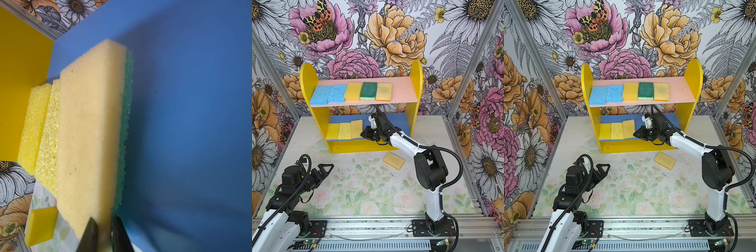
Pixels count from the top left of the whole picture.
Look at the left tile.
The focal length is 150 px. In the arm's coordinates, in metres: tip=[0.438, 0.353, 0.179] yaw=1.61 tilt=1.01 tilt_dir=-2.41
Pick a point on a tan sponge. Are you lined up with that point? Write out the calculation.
Tan sponge: pixel (86, 137)
Spot straight below the gripper: (123, 218)
Offset right in the image ≈ -0.002 m
Offset up in the image ≈ 0.052 m
Image right, in the arm's axes = (cos(yaw), sin(yaw)) = (cos(1.61), sin(1.61)) = (-0.039, 0.999)
Image up, in the arm's axes = (-sin(yaw), cos(yaw)) = (-0.999, -0.039)
Move = offset right × image right + offset up × image up = -0.002 × (-0.039, 0.999) + 0.052 × (-0.999, -0.039) = (-0.052, -0.004) m
New position = tip + move = (0.438, 0.353) + (-0.052, -0.004) = (0.386, 0.349) m
Length of the move = √((-0.052)² + (-0.004)²) = 0.052 m
Lined up (within 0.02 m)? 0.052 ≥ 0.02, so no
